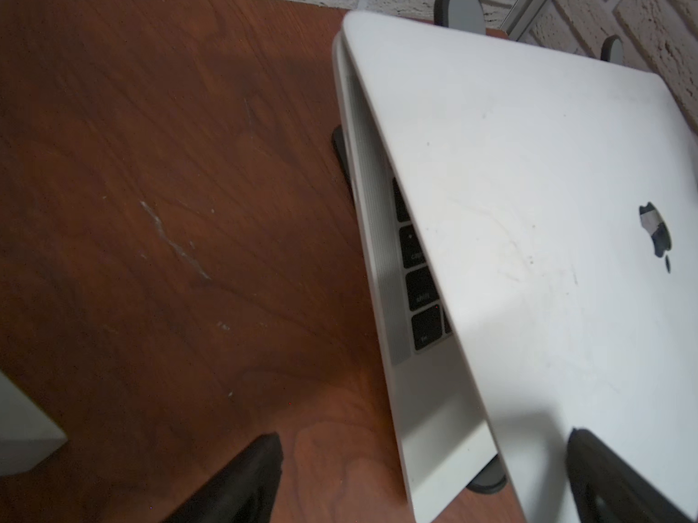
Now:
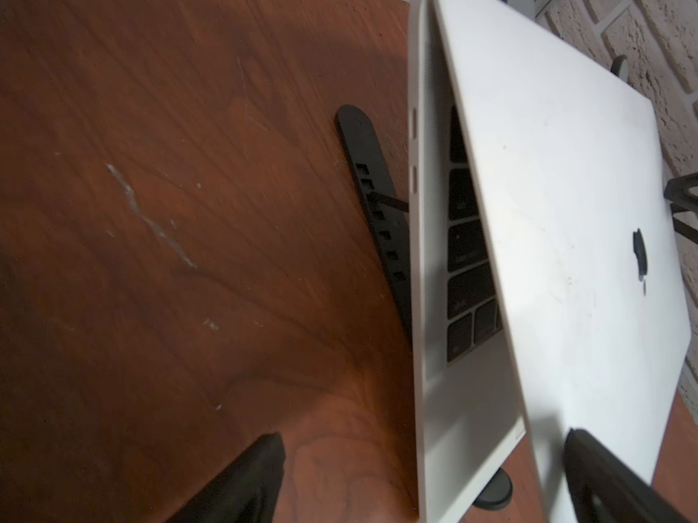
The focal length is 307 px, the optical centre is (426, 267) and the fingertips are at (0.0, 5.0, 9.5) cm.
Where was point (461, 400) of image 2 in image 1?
[442, 386]
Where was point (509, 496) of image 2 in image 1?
[503, 481]
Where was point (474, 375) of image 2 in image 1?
[451, 361]
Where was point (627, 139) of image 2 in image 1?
[625, 115]
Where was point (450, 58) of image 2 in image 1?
[363, 84]
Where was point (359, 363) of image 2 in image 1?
[355, 355]
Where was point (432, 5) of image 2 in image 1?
[344, 43]
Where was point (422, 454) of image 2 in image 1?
[400, 440]
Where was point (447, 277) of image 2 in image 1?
[404, 273]
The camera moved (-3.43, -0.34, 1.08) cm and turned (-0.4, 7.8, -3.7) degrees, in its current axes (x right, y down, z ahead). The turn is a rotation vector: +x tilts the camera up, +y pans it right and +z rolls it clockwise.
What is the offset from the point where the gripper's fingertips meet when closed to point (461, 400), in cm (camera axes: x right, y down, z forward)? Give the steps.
Same point in image 1: (442, 386)
Lens distortion: small
Corrected for the turn = (442, 386) rotated by (0.4, -7.8, 3.7) degrees = (393, 383)
Disparity in x = 393 - 461 = -68 px
Pixels from centre = 393 - 426 = -33 px
Depth = (focal length * move right - pixels from centre * move ahead) / disparity = (307 * (-3.43) - (-33) * 1.08) / (-68) = (-1053.01 - (-35.64)) / (-68) = -1017.37 / (-68) = 15.0 cm
Right of the camera ≈ 1.7 cm
Down from the camera ≈ 6.0 cm
From the fingertips = (right, down, depth) - fingertips = (1.7, 6.0, 15.0) - (0.0, 5.0, 9.5) = (1.7, 1.0, 5.5) cm
Would closing now pinch that exact spot? no
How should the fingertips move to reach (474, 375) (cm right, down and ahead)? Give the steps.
Same point in image 1: (451, 361)
Lens distortion: small
Corrected for the turn = (451, 361) rotated by (0.4, -7.8, 3.7) degrees = (403, 359)
Disparity in x = 403 - 474 = -71 px
Pixels from centre = 403 - 426 = -23 px
Depth = (focal length * move right - pixels from centre * move ahead) / disparity = (307 * (-3.43) - (-23) * 1.08) / (-71) = (-1053.01 - (-24.84)) / (-71) = -1028.17 / (-71) = 14.5 cm
Right of the camera ≈ 2.3 cm
Down from the camera ≈ 4.8 cm
From the fingertips = (right, down, depth) - fingertips = (2.3, 4.8, 14.5) - (0.0, 5.0, 9.5) = (2.3, -0.2, 5.0) cm
Would closing now pinch that exact spot? no
